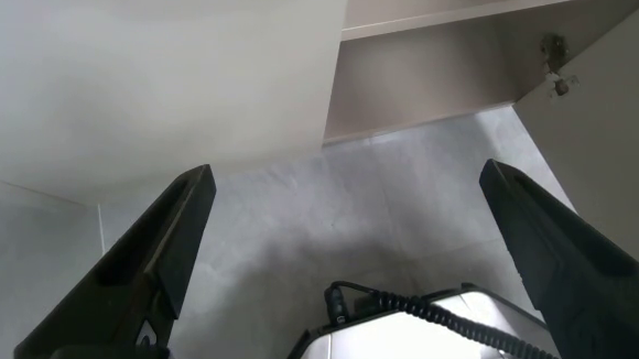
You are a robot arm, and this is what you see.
Q1. Roughly how far is the spot at (237, 182) from the spot at (76, 197) in the actual scene in centimeters? No need to be exact. Just the number.
A1. 28

Q2. Roughly how far is the spot at (0, 131) from the spot at (152, 14) in the actual scene in centimeters? No need to be exact. Just the number.
A2. 18

Q3. Roughly how far is the spot at (623, 164) from the spot at (505, 53) in the actual scene in centimeters? No need to be exact. Just the number.
A3. 27

Q4. At what distance from the camera does the spot at (152, 14) appear in centimeters? No need to be exact. Just the number.
A4. 22

Q5. What's the distance to the spot at (0, 131) from the camera position in centimeters? No need to be exact. Just the number.
A5. 29

Q6. Which is nearer to us in this shot, the spot at (623, 164) or the spot at (505, 53)?
A6. spot at (623, 164)

